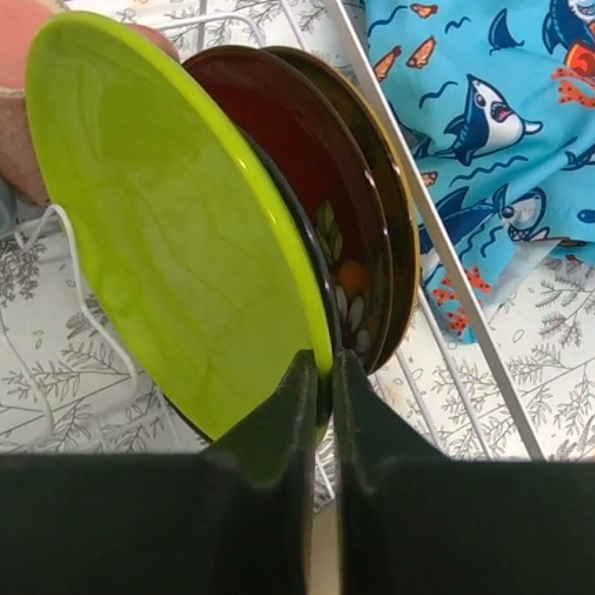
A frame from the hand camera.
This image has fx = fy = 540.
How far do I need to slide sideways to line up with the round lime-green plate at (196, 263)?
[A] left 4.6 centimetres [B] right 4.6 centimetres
[A] left 4.6 centimetres
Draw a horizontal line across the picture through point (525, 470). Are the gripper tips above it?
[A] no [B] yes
[B] yes
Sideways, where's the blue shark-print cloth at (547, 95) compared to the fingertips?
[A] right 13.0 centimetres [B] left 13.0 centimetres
[A] right 13.0 centimetres
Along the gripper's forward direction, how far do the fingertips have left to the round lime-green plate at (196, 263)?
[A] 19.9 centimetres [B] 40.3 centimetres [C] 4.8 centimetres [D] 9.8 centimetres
[C] 4.8 centimetres
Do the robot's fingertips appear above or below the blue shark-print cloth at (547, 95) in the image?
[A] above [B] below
[B] below
